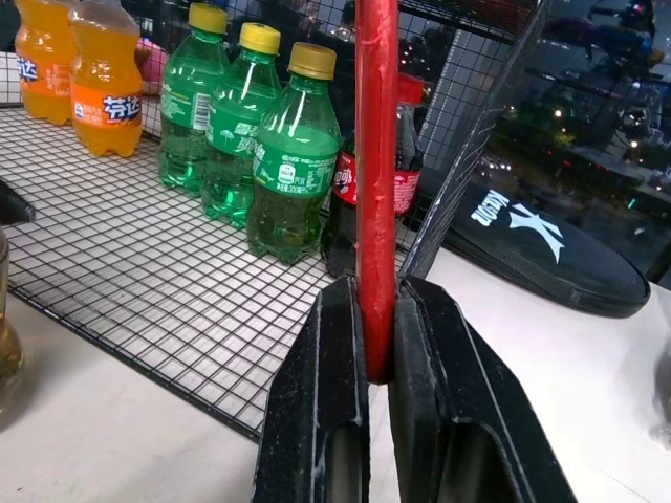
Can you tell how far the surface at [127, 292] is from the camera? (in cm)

Estimated at 25.3cm.

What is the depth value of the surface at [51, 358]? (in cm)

Approximately 19.9cm.

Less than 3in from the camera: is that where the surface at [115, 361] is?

no

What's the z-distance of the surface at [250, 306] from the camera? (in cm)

27.6cm.

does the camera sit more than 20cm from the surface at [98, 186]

yes

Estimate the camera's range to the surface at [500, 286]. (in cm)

41.7cm.

